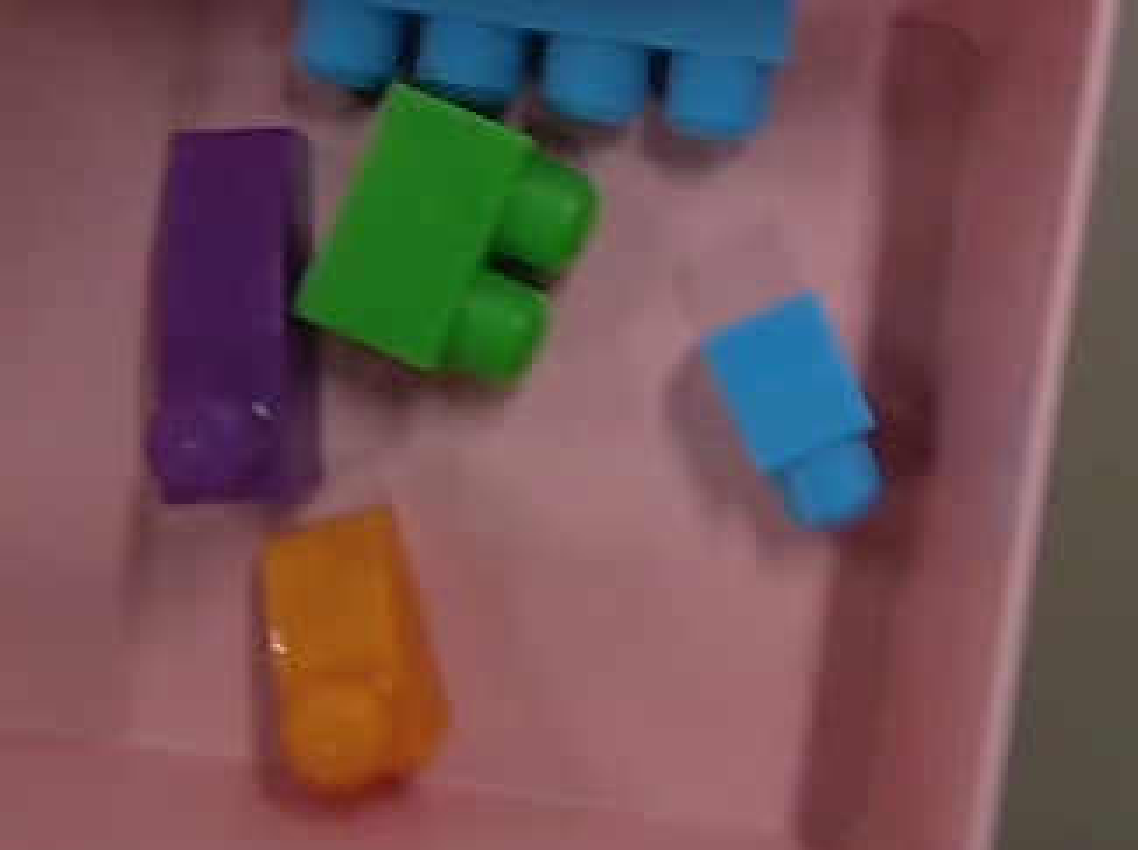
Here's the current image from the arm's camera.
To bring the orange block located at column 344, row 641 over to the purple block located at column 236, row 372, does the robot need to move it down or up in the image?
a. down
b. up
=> b.
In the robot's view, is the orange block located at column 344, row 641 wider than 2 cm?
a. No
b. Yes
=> b.
